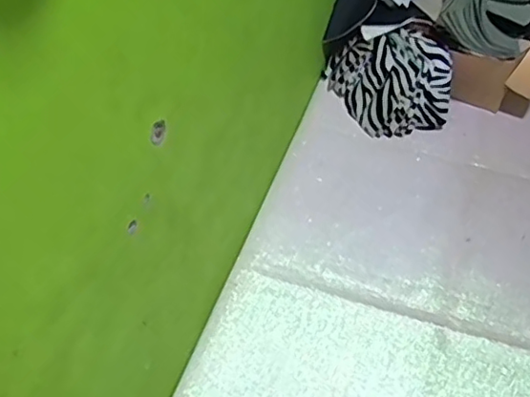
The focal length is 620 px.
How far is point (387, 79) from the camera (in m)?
0.895
